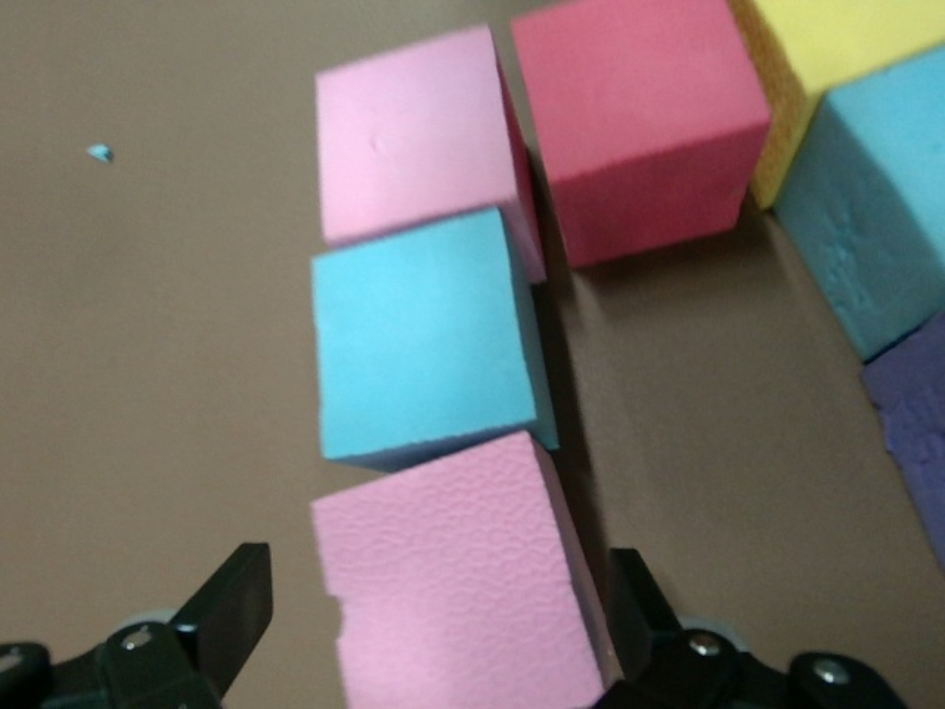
the purple block seen at (904,380) left or right of hand	right
TCP lateral offset to the light-blue block seen at (861,203)	right by 0.111 meters
fingertip move to the pink block seen at (647,96)	right by 0.057 meters / up by 0.135 meters / forward by 0.003 meters
estimated depth of the purple block seen at (904,380)	0.155 meters
